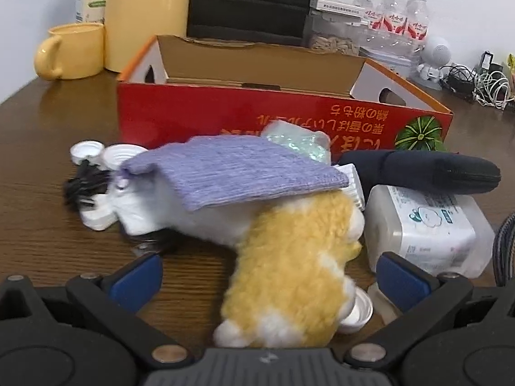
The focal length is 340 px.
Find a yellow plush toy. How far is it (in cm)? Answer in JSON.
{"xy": [294, 277], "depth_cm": 13.5}
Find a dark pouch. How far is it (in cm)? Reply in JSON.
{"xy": [421, 170], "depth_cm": 20.9}
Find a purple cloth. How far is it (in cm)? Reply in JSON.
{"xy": [240, 172], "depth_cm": 15.6}
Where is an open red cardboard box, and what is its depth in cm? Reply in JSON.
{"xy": [189, 114], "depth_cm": 26.6}
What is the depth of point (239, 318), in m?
0.131
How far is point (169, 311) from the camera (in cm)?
16.5
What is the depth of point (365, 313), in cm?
17.0
